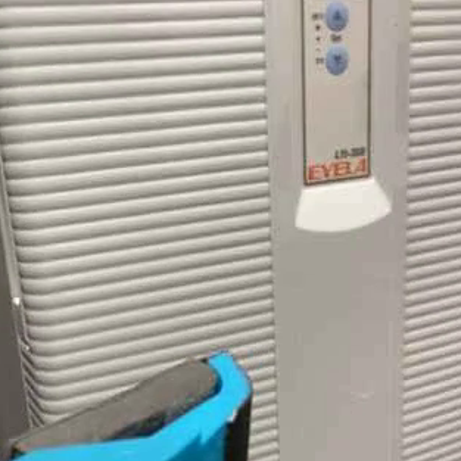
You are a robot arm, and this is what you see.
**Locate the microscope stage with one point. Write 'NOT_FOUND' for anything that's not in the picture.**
NOT_FOUND

